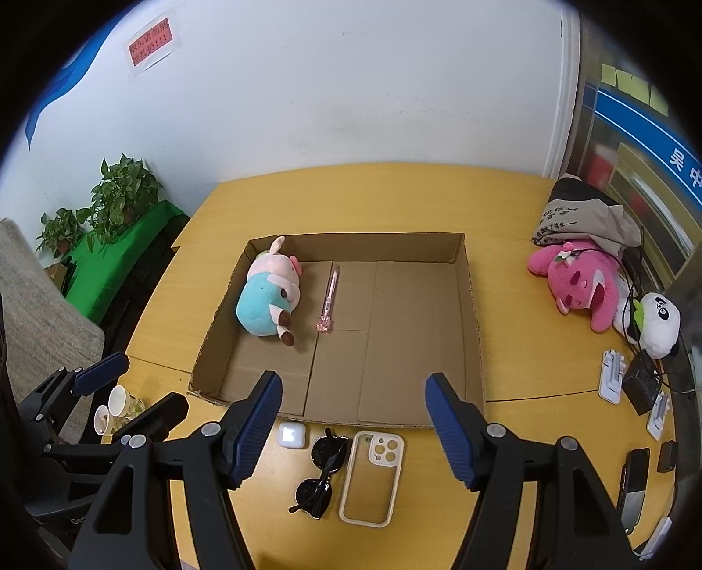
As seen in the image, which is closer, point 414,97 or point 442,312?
point 442,312

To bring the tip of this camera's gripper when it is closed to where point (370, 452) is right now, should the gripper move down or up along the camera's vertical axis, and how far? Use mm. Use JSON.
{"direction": "down", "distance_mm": 176}

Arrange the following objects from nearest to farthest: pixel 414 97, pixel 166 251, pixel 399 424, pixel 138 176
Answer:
pixel 399 424 → pixel 414 97 → pixel 138 176 → pixel 166 251

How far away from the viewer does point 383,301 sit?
475 millimetres

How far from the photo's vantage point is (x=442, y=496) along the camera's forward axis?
28.2 centimetres

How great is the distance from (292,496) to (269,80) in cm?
99.0

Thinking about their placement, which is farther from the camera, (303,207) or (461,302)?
(303,207)

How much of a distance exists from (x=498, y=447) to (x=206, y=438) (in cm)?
9.0

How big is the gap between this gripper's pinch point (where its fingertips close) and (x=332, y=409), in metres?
0.28

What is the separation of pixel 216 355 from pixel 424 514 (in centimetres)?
40.8

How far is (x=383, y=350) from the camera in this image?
422 mm

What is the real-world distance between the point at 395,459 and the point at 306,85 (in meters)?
0.91

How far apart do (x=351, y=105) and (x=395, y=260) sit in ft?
1.70

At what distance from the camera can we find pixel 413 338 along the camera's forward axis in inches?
16.82

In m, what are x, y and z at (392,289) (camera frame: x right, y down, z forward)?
(0.070, -0.022, 0.488)

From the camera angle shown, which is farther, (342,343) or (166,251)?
(166,251)

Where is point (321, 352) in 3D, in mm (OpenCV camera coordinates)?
(-53, 83, 433)

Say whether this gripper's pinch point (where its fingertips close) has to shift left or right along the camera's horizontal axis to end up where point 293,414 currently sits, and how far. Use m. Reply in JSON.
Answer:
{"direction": "left", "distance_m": 0.092}

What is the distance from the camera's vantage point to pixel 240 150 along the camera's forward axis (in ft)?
2.57

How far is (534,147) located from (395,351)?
0.83 meters

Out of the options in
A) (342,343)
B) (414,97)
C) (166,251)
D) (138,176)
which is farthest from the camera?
(166,251)

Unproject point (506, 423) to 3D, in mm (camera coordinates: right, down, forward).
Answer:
(225, 180, 321)

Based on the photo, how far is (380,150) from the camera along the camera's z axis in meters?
0.77

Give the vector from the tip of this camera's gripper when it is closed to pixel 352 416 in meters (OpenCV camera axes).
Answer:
(-0.002, 0.130, 0.237)

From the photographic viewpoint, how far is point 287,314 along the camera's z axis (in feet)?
1.30

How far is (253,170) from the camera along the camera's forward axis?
856 mm

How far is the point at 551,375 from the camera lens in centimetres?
34.2
